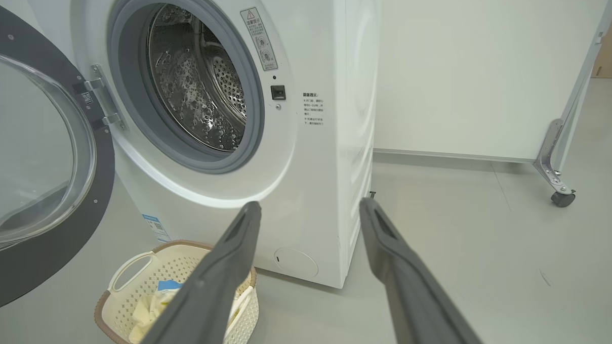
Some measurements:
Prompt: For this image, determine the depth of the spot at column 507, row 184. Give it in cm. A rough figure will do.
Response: 88 cm

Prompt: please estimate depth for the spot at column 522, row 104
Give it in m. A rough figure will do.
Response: 0.80 m

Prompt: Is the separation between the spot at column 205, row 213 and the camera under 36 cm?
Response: no

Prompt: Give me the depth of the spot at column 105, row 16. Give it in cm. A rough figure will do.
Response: 42 cm

